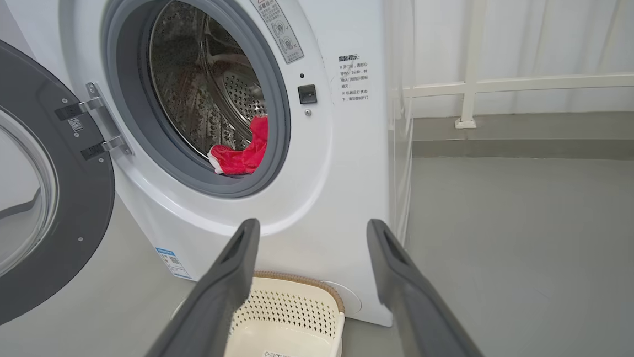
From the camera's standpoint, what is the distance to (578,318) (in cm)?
46.8

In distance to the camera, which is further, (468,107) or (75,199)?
(468,107)

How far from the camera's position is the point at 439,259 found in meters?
0.631

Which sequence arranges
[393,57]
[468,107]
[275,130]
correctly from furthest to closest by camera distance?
1. [468,107]
2. [275,130]
3. [393,57]

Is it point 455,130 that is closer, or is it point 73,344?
point 73,344

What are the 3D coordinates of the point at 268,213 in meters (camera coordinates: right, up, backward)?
(-0.083, -0.061, -0.461)

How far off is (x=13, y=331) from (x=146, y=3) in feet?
2.943

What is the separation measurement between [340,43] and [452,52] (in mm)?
865

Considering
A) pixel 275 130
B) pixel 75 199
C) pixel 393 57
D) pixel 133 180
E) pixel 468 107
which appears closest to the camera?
pixel 393 57

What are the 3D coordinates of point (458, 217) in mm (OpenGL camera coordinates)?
(377, -103, -736)

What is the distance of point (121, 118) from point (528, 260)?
861mm

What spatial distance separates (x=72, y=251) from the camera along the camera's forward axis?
43.7 centimetres

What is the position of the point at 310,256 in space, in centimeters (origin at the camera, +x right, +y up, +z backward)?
(-1.2, -13.3, -45.6)

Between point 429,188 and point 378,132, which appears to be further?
point 429,188

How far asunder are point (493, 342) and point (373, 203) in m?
0.353

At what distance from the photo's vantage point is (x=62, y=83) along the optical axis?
0.404 m

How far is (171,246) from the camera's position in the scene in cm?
60.9

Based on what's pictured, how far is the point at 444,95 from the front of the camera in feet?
3.221

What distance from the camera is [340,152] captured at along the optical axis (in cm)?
33.0

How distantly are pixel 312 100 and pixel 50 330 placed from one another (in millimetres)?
862

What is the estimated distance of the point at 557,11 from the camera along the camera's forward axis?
2.695 feet

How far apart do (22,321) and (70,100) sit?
0.686 m

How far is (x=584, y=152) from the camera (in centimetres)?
83.9
